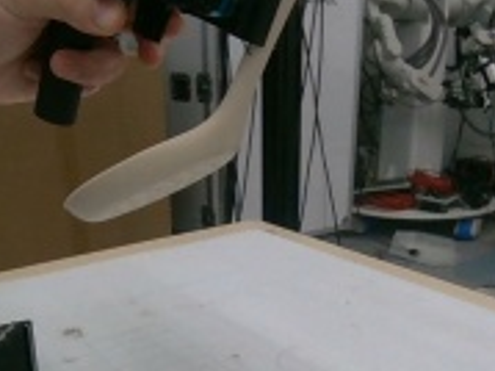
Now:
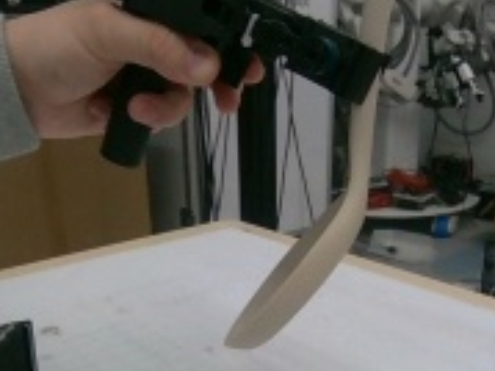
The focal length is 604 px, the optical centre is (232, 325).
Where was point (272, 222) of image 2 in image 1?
[293, 223]
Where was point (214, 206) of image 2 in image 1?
[236, 206]
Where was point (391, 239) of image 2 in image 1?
[413, 242]
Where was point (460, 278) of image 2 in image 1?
[483, 283]
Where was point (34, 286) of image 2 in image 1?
[56, 285]
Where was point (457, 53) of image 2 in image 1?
[485, 54]
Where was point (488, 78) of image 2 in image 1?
out of view
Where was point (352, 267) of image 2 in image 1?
[381, 273]
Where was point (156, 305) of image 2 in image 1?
[180, 309]
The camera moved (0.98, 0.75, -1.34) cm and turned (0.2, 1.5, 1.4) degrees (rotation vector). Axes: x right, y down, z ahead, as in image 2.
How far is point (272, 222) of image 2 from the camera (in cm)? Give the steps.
In image 1: (293, 223)
Lens distortion: small
Corrected for the turn = (293, 223) rotated by (-0.2, -1.5, -1.4) degrees = (275, 224)
Parallax in x = 275 − 272 = 3 px, too small to triangulate
Depth by eye ≈ 166.3 cm
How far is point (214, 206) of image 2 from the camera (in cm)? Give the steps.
In image 1: (236, 206)
Lens distortion: small
Corrected for the turn = (236, 206) rotated by (-0.2, -1.5, -1.4) degrees = (217, 208)
Parallax in x = 217 − 214 = 3 px, too small to triangulate
Depth by eye ≈ 186.0 cm
